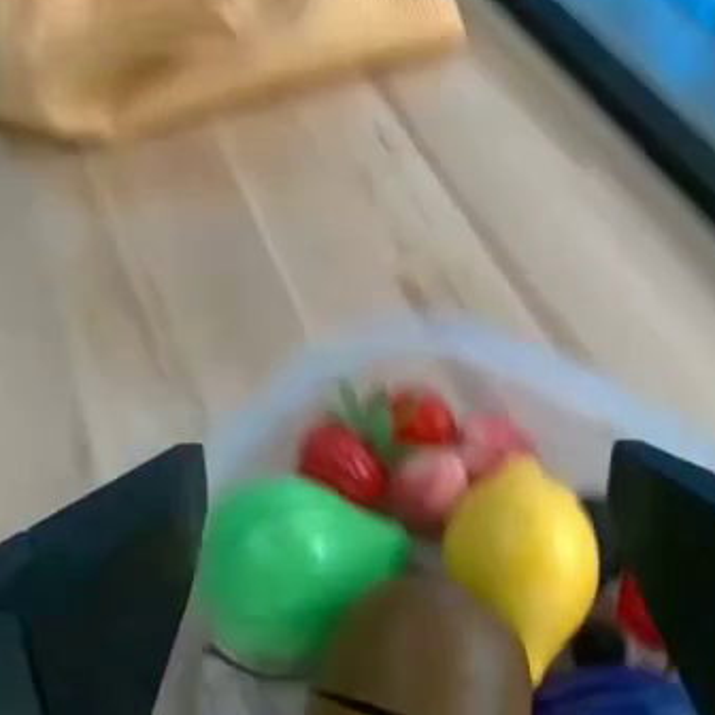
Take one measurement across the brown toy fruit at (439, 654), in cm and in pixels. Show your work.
True size ≈ 4.5 cm
Edge pixels: (326, 654), (524, 654)
Apparent size = 524 − 326 = 198 px
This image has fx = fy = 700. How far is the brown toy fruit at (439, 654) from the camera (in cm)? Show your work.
Depth = focal length × true size / apparent size = 700 × 4.5 / 198 = 15.9 cm
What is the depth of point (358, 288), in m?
0.30
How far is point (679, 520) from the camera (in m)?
0.09
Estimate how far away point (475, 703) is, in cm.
14.5
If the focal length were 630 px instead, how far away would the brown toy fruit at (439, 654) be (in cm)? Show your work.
Depth = focal length × true size / apparent size = 630 × 4.5 / 198 = 14.3 cm
